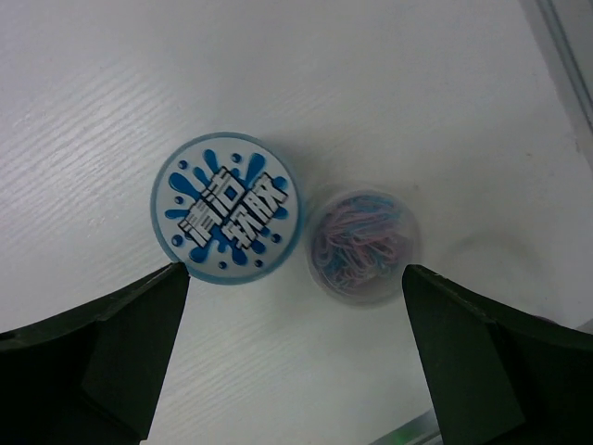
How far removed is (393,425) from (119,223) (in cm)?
22.3

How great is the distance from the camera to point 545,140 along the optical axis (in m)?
0.218

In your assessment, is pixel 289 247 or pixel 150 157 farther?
pixel 150 157

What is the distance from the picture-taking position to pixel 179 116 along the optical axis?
0.676 ft

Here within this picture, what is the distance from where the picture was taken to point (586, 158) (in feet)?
0.733

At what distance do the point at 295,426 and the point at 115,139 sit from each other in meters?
0.215

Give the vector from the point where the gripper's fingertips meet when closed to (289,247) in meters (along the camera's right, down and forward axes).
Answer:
(-0.002, -0.010, 0.004)

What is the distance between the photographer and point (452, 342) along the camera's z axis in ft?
0.333

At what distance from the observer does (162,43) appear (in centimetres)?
19.9

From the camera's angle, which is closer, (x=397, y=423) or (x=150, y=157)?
(x=150, y=157)

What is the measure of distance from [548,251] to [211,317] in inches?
8.61

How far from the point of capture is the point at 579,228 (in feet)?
0.753

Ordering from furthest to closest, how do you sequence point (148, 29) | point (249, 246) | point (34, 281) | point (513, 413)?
point (34, 281) → point (148, 29) → point (249, 246) → point (513, 413)

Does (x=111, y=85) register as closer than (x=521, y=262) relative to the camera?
Yes

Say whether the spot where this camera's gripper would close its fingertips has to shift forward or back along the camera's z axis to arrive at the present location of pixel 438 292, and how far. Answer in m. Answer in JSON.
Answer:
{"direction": "back", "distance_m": 0.037}

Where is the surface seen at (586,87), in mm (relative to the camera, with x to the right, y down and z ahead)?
(190, -86, 233)

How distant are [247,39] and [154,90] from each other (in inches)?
2.34

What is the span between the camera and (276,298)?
0.748 ft

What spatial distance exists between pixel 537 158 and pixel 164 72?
22.6cm

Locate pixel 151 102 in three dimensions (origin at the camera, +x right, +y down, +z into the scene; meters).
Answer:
(-0.080, -0.067, 0.204)

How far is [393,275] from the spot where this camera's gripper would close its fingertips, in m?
0.068

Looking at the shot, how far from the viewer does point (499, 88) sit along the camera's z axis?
0.694 ft

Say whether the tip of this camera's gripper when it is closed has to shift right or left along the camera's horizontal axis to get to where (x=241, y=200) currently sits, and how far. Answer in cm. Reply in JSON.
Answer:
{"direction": "left", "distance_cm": 2.1}

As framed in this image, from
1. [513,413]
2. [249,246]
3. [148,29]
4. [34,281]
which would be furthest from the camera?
[34,281]

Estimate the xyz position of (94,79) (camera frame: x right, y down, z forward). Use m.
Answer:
(-0.110, -0.079, 0.200)

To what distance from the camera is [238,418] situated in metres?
0.241

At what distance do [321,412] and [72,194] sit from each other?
0.208 metres
